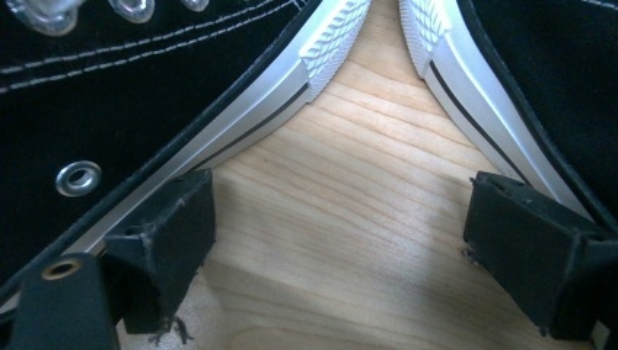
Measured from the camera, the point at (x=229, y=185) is 0.110 m away.
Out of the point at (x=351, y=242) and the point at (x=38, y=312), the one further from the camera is the point at (x=351, y=242).
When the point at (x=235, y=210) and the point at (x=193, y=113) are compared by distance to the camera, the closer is the point at (x=193, y=113).
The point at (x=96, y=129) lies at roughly 0.065 m from the camera.
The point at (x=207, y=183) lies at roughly 0.084 m from the camera.
